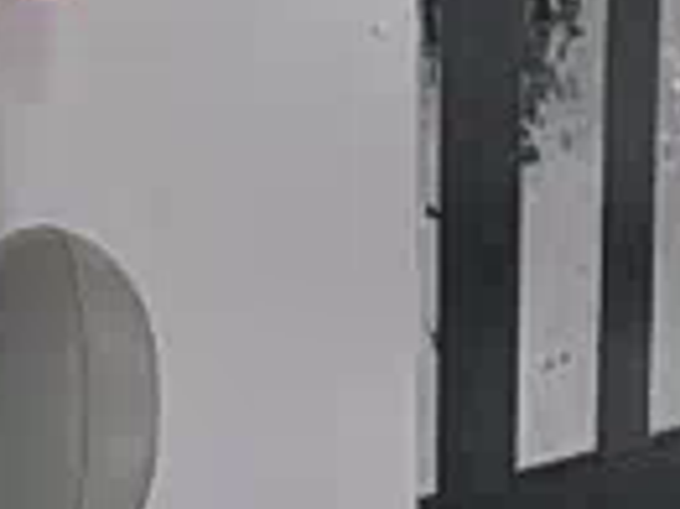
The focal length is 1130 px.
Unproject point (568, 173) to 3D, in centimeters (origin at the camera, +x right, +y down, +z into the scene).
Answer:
(46.3, -16.0, 254.9)

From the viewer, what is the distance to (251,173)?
17.03 inches

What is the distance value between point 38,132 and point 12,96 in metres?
0.01

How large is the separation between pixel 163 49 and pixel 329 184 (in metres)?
0.11

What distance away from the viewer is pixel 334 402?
47.5cm

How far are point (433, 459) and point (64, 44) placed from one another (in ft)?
5.90

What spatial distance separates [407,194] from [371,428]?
10.7 centimetres

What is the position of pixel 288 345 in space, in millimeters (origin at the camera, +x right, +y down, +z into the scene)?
(-22, 36, 450)

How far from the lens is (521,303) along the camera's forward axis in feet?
7.77

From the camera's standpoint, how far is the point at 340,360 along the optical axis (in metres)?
0.48

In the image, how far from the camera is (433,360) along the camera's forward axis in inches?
81.86

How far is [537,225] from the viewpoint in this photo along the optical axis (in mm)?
2424

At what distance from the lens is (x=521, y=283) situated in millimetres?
2368

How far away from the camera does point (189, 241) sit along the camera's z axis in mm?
401

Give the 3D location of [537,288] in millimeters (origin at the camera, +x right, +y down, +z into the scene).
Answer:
(387, 77, 2428)

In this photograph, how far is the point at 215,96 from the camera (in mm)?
416
